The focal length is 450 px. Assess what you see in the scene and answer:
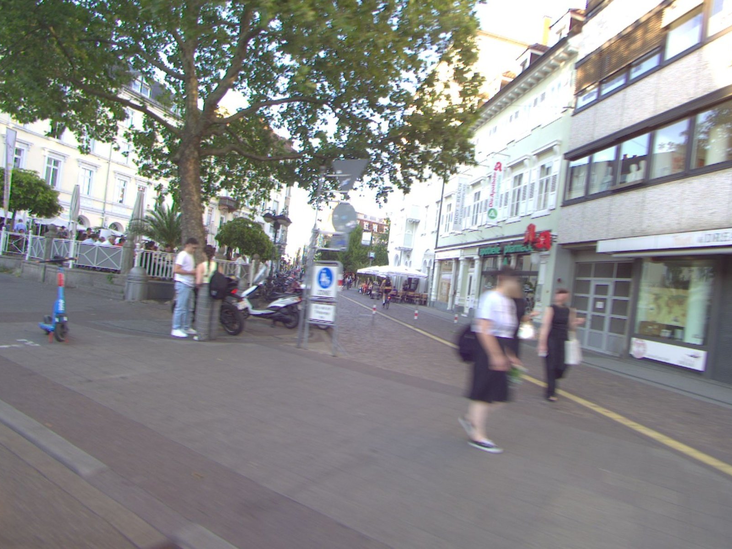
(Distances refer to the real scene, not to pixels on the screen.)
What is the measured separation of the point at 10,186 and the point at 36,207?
246cm

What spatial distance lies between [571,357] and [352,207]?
178 inches

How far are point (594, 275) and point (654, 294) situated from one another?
2664 millimetres

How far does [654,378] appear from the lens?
33.3ft

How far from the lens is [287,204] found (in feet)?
244

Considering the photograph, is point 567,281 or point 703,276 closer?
point 703,276

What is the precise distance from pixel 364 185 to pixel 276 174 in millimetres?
3940

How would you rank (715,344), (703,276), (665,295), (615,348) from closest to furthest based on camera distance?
(715,344) → (703,276) → (665,295) → (615,348)

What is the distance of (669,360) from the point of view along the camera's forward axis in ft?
38.2

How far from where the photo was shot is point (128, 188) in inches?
1789

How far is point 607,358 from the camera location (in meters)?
13.3

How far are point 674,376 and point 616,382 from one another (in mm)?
3026

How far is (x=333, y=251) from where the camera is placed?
78.3 metres

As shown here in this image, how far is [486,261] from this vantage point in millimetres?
24555

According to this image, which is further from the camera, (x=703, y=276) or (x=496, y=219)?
(x=496, y=219)

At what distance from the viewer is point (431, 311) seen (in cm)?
2743

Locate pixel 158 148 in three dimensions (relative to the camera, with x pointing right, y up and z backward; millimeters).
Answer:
(-8166, 4796, -18486)

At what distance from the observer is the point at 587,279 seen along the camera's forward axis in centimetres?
1593

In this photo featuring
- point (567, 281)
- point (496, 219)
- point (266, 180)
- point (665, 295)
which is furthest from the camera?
point (496, 219)

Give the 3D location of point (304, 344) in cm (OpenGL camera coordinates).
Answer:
(-123, -137, -921)

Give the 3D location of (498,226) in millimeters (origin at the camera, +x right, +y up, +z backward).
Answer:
(6762, 2323, -22608)

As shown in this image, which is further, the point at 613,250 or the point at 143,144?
the point at 143,144

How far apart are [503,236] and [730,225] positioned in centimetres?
1224
